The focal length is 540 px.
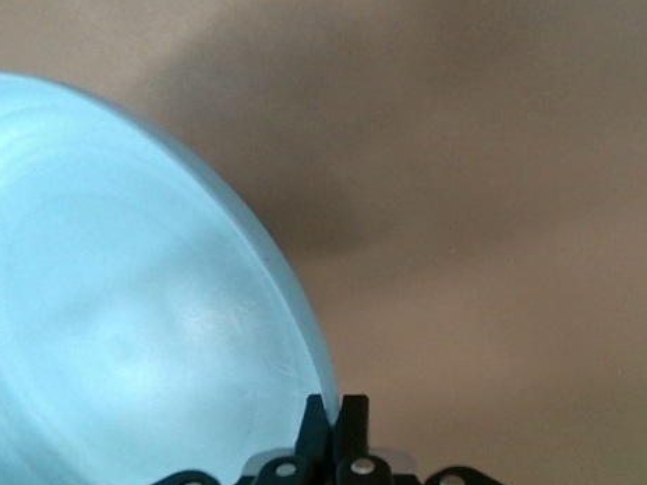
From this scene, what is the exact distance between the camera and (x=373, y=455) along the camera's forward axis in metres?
0.124

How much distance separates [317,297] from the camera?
21.34 inches

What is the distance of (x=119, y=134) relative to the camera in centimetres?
16.0

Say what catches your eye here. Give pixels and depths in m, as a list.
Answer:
- blue plate (108, 319): 0.196 m

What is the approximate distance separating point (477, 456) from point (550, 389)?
5.93 inches

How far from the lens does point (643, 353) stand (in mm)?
471

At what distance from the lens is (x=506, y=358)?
1.712 feet

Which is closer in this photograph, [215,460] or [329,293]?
[215,460]

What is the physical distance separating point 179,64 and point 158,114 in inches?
2.10

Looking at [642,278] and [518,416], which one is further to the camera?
[518,416]

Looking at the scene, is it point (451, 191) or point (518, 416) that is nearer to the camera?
point (451, 191)

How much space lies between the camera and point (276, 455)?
0.138m

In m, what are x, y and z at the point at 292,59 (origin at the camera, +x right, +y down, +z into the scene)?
(-0.023, -0.137, 0.400)

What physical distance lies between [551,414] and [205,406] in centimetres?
47.3

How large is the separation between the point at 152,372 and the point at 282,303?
75mm

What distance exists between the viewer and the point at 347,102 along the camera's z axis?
408 millimetres

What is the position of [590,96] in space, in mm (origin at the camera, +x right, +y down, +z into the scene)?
(183, -100, 351)

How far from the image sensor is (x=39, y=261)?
0.641ft
